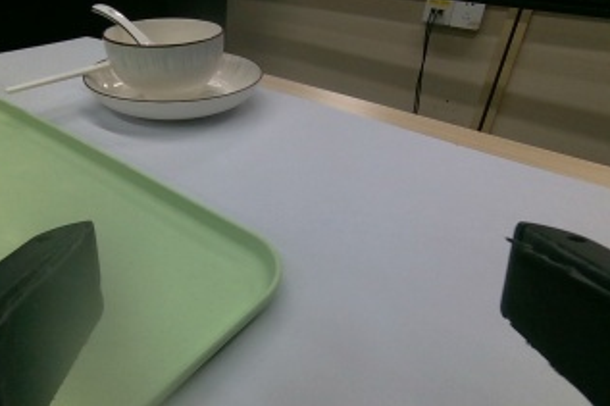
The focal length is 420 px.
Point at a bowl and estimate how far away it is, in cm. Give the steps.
Location: (168, 68)
Edges: (108, 56), (220, 56)
Span in the image = 220 - 108 = 112 px
Real span ≈ 10.0 cm
Depth = focal length × real span / span in the image = 420 × 10.0 / 112 = 37.5 cm
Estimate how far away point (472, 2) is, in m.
1.251
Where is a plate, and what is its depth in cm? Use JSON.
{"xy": [197, 106], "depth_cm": 37.4}
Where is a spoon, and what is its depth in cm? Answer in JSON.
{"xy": [102, 10], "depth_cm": 41.8}
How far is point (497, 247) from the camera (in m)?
0.258
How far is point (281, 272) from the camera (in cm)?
21.6
